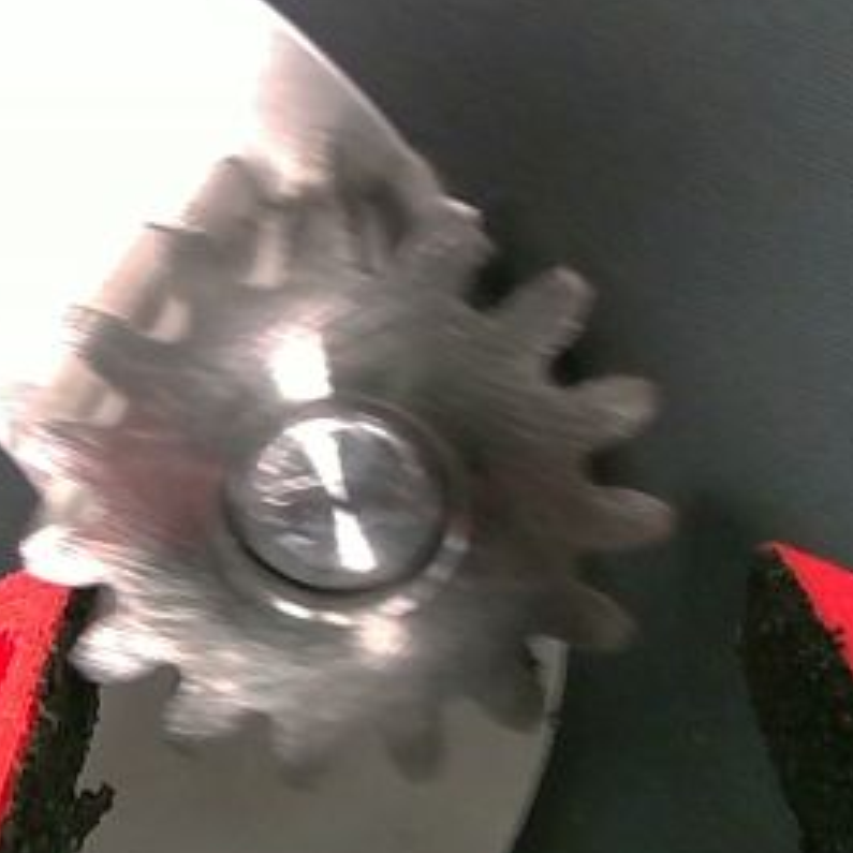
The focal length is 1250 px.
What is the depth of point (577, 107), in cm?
10.7
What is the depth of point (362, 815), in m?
0.118
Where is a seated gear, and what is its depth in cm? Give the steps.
Pixel: (342, 481)
Edges: (112, 415), (622, 550)
Apparent size = √((622 − 112)² + (550 − 415)²) = 528 px
Physical size ≈ 3.6 cm
Depth = focal length × physical size ÷ apparent size = 1250 × 3.6 ÷ 528 = 8.5 cm
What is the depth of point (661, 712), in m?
0.121
